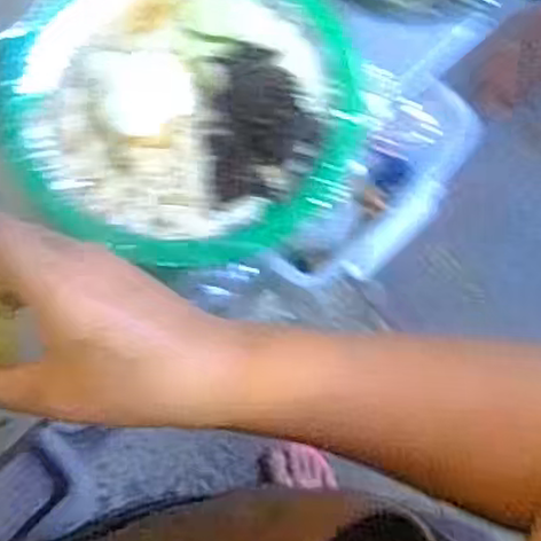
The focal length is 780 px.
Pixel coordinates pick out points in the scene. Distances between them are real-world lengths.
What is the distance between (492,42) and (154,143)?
105.2 centimetres

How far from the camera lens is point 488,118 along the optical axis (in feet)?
4.940

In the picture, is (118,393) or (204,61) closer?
(118,393)

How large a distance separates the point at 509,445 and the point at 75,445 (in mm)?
521

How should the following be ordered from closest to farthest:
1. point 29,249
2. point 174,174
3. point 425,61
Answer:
point 29,249
point 174,174
point 425,61

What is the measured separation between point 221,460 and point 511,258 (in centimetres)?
108.2

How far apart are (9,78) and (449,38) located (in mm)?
345

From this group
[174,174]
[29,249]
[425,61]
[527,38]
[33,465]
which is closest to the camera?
[29,249]

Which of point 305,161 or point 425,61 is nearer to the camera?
point 305,161

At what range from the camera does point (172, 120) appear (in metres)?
0.539

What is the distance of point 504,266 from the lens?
5.530 feet

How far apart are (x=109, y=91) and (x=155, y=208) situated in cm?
9.1

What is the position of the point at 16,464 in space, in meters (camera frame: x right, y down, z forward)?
(-0.241, 0.183, 0.749)

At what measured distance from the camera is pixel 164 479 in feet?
2.490

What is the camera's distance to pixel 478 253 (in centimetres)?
170.8

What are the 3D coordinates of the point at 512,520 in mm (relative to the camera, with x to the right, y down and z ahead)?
(99, 102, 333)

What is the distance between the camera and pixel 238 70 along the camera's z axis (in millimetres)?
547

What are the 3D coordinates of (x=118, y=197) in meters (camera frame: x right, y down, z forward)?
(-0.106, -0.051, 0.540)

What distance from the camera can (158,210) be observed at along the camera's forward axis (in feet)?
1.767

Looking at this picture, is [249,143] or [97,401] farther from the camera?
[249,143]

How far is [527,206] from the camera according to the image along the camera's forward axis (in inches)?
63.22

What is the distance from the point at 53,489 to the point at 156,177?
14.31 inches

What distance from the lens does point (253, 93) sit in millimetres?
550
